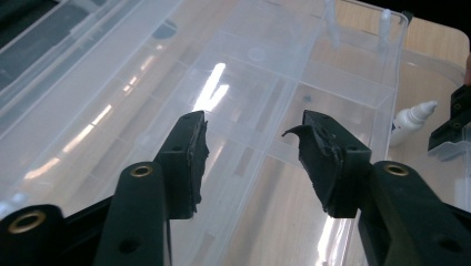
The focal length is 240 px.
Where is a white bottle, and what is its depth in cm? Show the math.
Pixel: (411, 118)
Opposite edges: (391, 134), (434, 101)
Size in pixels = sqrt((434 - 391)**2 + (134 - 101)**2) = 54 px
True size ~ 6.2 cm
Distance from the camera = focal length * true size / size in pixels = 240 * 6.2 / 54 = 27.6 cm
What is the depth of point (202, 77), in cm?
38.1
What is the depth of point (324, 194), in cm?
8.6
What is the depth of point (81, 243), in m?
0.062
